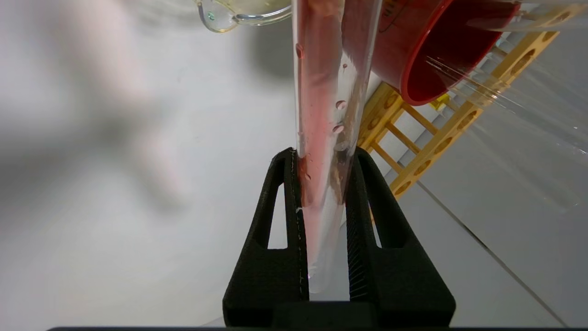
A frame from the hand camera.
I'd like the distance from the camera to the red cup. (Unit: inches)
5.2 inches
